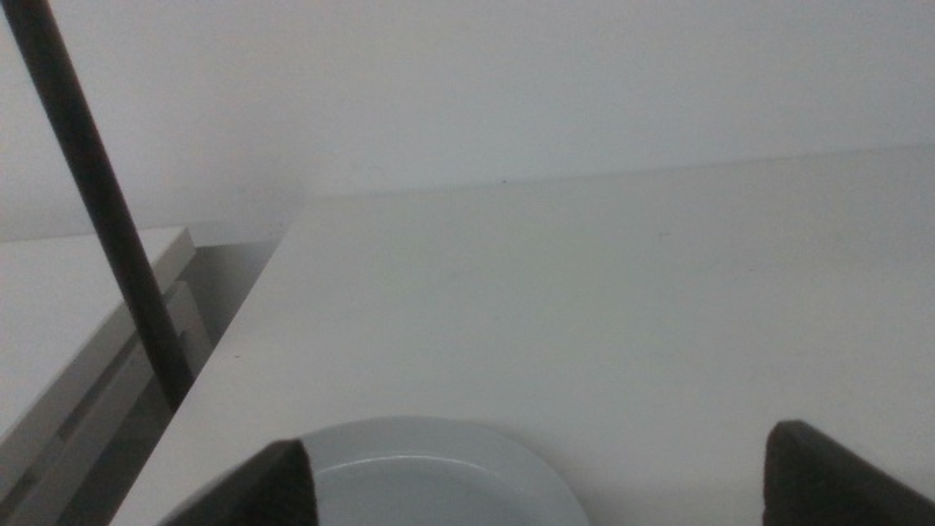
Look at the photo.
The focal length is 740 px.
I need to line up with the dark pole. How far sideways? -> About 216 mm left.
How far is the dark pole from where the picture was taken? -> 415 mm, roughly.
